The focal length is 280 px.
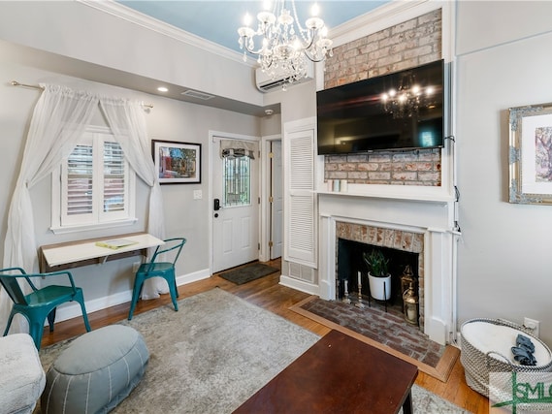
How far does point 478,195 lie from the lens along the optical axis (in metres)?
2.21

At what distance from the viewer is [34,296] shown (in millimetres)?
2355

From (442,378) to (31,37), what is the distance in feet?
13.3

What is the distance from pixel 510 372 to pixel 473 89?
6.55 feet

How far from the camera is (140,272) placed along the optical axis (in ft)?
9.62

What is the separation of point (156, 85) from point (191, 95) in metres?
0.44

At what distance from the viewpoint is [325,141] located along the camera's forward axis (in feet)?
10.2

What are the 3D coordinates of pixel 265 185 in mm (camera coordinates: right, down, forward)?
(-181, -358, 4701)

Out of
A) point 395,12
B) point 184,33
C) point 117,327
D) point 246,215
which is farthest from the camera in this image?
point 246,215

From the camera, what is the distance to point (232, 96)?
356 centimetres

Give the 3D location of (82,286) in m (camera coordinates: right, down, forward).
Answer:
(-2.07, 0.85, 3.02)

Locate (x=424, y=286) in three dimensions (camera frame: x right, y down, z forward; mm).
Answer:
(1349, 723, 2538)

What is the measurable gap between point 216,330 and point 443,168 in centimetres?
250

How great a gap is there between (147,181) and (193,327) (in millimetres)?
1769

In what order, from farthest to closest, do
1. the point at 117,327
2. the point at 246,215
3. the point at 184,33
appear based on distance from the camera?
the point at 246,215 → the point at 184,33 → the point at 117,327

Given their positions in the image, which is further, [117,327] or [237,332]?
[237,332]

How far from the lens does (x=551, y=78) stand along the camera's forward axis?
1869mm

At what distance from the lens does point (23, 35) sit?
2220 millimetres

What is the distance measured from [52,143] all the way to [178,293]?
210 centimetres

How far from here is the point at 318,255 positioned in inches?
133

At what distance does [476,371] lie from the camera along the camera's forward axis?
1.84 meters

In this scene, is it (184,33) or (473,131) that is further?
(184,33)

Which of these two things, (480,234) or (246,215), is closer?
(480,234)
